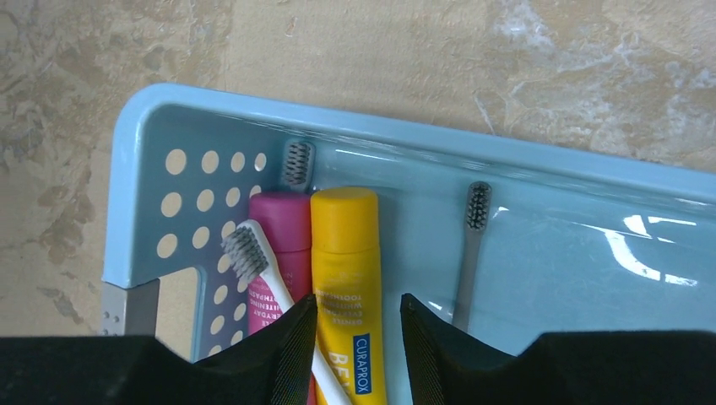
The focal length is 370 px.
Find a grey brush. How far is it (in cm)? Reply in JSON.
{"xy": [296, 172], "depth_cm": 17.4}
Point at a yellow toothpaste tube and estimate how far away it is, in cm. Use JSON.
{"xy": [344, 207], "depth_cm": 14.3}
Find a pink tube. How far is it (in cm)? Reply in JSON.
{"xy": [279, 210], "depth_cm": 15.5}
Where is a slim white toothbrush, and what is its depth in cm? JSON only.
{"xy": [246, 248], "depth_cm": 14.1}
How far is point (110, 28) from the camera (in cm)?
20.7
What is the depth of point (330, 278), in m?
0.15
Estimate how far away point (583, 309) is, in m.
0.15
